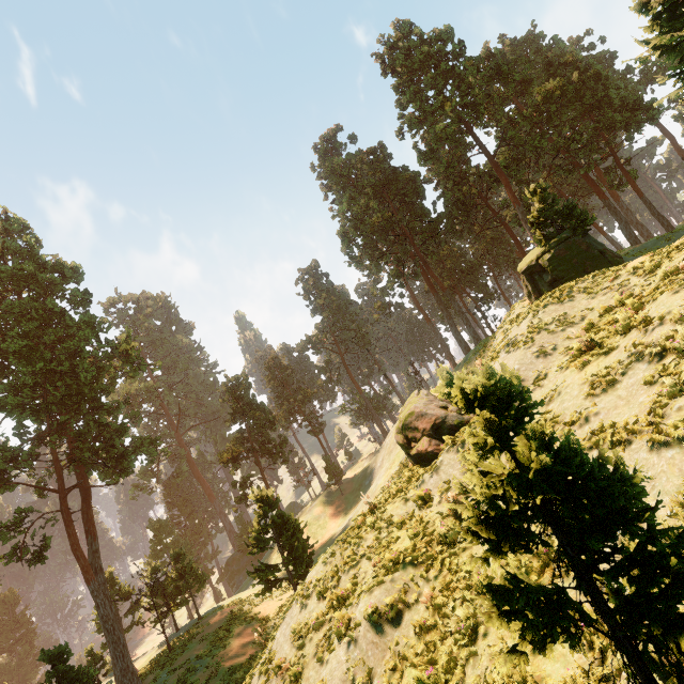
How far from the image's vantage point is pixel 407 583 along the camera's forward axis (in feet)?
29.0

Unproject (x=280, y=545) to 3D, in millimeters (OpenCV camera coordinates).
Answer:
(-4026, 13339, 22406)

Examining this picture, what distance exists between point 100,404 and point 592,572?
34564mm

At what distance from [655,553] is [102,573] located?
3705cm

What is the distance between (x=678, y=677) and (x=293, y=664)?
38.0ft

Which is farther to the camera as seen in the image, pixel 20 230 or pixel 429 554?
pixel 20 230

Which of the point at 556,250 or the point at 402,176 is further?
the point at 402,176

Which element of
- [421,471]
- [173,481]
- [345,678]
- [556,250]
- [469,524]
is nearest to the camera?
[469,524]

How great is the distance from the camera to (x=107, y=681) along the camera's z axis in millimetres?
29516

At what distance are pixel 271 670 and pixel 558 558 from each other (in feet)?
42.1

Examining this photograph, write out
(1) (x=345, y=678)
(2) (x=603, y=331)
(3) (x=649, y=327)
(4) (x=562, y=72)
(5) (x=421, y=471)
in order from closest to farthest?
1. (1) (x=345, y=678)
2. (3) (x=649, y=327)
3. (2) (x=603, y=331)
4. (5) (x=421, y=471)
5. (4) (x=562, y=72)

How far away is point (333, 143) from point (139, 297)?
5052cm

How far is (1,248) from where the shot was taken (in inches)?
1166

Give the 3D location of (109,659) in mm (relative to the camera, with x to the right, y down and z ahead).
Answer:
(-32221, 44073, 47406)

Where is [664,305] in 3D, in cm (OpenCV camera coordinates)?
(795, -91, 844)

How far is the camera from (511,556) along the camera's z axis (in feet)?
23.1

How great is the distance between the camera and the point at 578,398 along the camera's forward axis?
9.00 meters

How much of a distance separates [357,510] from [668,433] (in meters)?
38.1

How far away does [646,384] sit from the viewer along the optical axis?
285 inches

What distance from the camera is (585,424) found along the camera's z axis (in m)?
8.23

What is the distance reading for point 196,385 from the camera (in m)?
74.7

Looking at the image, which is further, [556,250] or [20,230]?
[20,230]

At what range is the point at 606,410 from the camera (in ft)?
26.0
